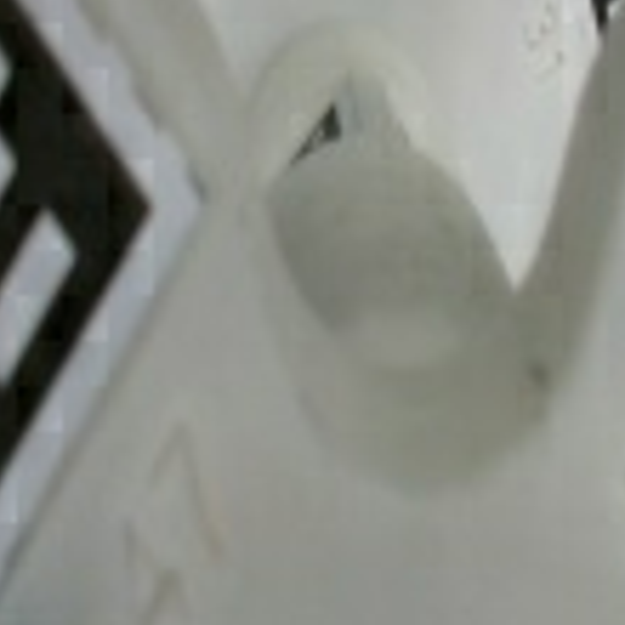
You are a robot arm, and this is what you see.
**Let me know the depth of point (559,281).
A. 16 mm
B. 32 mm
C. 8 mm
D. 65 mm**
D

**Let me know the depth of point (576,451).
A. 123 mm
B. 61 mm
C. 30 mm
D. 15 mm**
B

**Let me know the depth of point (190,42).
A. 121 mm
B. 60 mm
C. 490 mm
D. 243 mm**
B

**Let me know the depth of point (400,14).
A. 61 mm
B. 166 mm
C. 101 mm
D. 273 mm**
B

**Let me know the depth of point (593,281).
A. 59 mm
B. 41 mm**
A

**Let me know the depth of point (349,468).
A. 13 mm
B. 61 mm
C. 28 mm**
B

